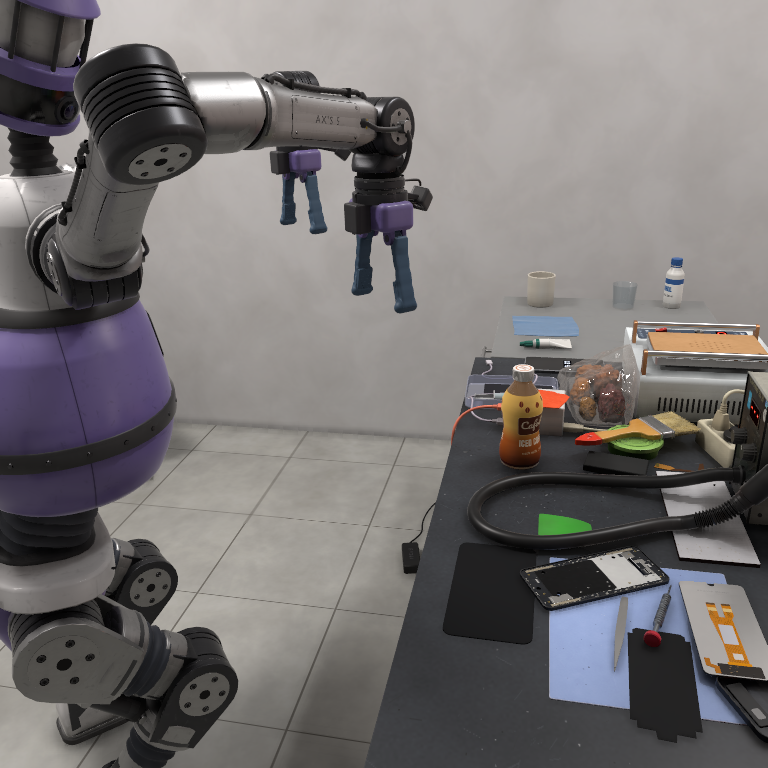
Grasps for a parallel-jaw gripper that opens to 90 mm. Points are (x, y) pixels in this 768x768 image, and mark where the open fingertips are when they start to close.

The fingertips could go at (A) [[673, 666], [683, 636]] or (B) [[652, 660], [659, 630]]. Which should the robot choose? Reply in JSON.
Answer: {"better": "B", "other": "misses"}

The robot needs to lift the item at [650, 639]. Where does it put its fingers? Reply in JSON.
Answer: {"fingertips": [[635, 636], [668, 650]]}

